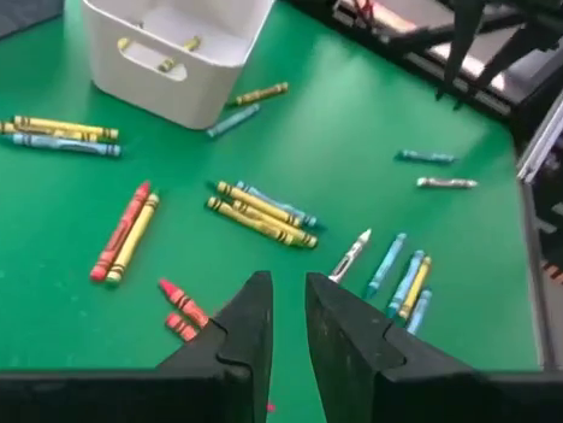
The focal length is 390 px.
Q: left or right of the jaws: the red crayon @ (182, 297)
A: left
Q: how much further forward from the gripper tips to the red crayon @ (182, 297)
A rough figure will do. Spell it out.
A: fourteen centimetres
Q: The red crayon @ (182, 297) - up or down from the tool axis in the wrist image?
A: down
